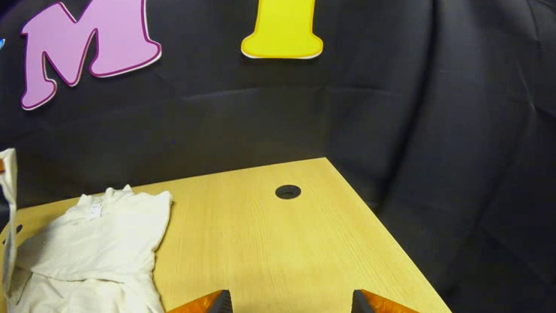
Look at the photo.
Of the point at x=204, y=229 and the point at x=390, y=87, nearest the camera position is the point at x=204, y=229.
The z-distance from the camera to the point at x=306, y=185 is 51.8 cm.
The depth at the point at x=220, y=158 is 56.8 cm.
